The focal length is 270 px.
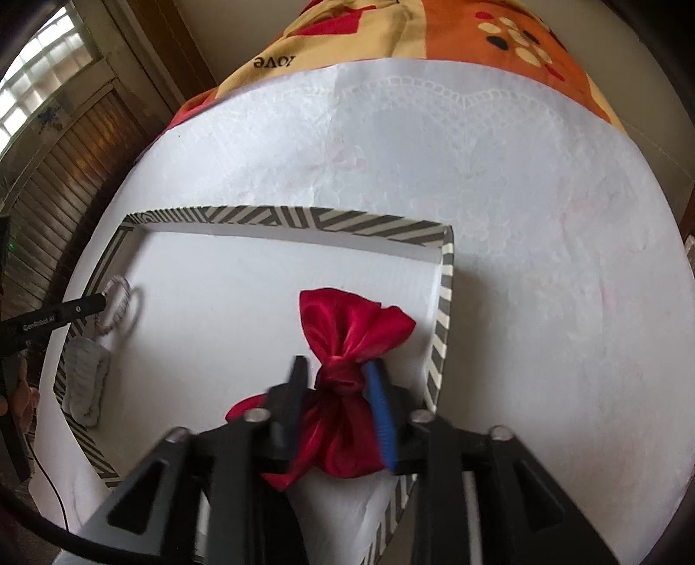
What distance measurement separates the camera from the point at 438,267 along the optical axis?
15.2 cm

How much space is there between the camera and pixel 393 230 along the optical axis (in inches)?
5.66

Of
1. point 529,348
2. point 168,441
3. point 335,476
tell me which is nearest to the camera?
point 168,441

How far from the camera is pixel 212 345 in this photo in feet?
0.547

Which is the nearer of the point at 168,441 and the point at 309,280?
the point at 168,441

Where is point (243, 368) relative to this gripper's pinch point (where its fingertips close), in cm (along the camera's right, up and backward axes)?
(-5.8, -0.8, -2.6)

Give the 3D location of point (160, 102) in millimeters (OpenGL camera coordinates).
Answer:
(-431, 479, -414)

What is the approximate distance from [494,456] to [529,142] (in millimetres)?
218

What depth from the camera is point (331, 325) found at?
0.127m

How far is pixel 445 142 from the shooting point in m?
0.163

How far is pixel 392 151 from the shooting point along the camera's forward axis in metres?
0.174

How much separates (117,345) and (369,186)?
0.875ft

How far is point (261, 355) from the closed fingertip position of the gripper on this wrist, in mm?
54

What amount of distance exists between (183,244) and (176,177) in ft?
0.348

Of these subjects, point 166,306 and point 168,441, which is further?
point 166,306

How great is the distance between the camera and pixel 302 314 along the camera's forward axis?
13.7cm

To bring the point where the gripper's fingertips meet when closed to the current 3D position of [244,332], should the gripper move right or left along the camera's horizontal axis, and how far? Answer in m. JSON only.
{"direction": "left", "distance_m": 0.060}

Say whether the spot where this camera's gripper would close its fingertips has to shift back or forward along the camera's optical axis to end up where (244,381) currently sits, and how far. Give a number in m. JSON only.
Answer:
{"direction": "forward", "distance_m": 0.022}

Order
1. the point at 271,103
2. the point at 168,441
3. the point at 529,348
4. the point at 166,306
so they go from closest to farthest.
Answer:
1. the point at 168,441
2. the point at 529,348
3. the point at 166,306
4. the point at 271,103

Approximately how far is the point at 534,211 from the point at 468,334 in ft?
0.351

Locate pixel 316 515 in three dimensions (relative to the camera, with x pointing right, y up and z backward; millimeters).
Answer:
(-11, -118, -108)

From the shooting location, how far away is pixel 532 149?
142mm

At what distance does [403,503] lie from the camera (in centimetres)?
8.2

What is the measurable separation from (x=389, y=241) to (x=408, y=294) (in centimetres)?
3.3

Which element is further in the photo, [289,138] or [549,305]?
[289,138]

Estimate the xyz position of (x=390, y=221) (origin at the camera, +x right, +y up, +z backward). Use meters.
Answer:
(0.029, 0.041, -0.138)

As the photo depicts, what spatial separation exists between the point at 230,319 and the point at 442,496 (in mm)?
163
